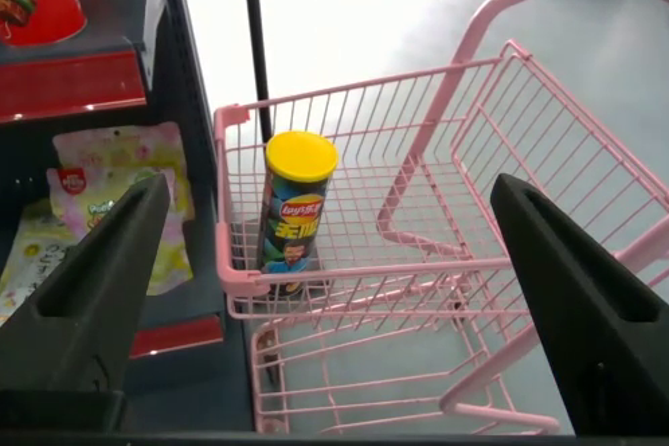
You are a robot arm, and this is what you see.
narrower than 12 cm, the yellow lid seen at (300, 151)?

Yep.

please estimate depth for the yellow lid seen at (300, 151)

~41.1 cm.

